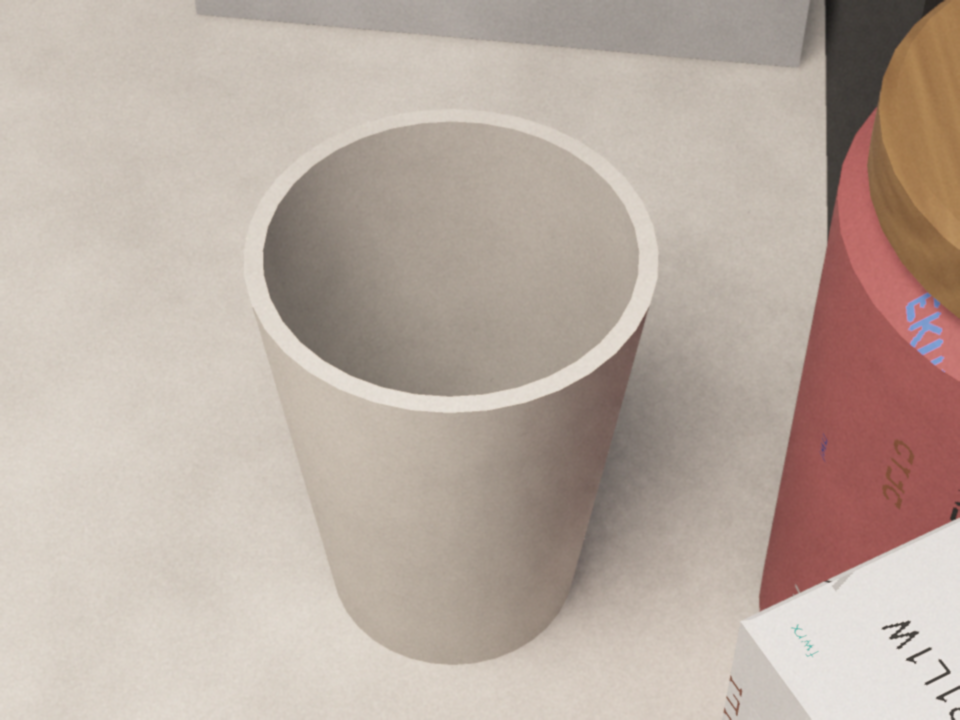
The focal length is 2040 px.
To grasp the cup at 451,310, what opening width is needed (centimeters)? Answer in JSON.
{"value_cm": 6.1}
